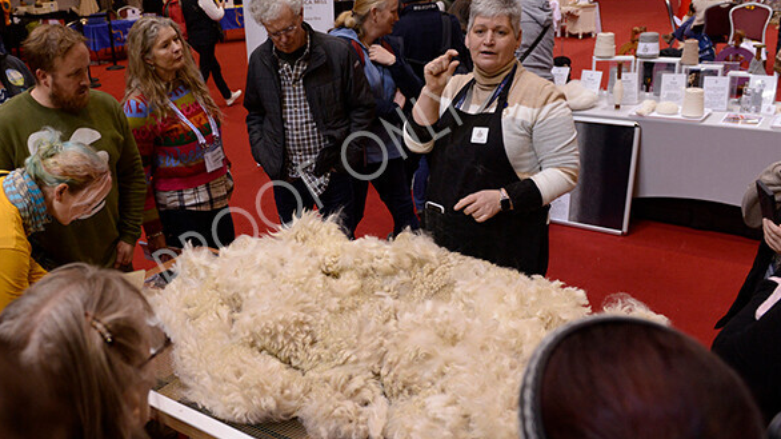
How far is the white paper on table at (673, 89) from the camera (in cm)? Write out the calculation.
Opposite edges: (678, 73), (679, 106)
Actual size ≈ 22.1 cm
Size in the image = √((679 - 678)² + (106 - 73)²) = 33 px
Focal length ≈ 640 px
Distance = focal length · actual size / size in the image = 640 · 22.1 / 33 = 428.6 cm
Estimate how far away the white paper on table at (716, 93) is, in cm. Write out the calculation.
Opposite edges: (716, 76), (716, 111)
Actual size ≈ 22.4 cm
Size in the image = 111 - 76 = 35 px
Distance = focal length · actual size / size in the image = 640 · 22.4 / 35 = 409.6 cm
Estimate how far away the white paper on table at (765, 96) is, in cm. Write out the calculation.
Opposite edges: (761, 75), (761, 113)
Actual size ≈ 23.8 cm
Size in the image = 113 - 75 = 38 px
Distance = focal length · actual size / size in the image = 640 · 23.8 / 38 = 400.8 cm
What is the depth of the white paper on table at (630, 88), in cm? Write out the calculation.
Opposite edges: (630, 71), (630, 105)
Actual size ≈ 22.7 cm
Size in the image = 105 - 71 = 34 px
Distance = focal length · actual size / size in the image = 640 · 22.7 / 34 = 427.3 cm
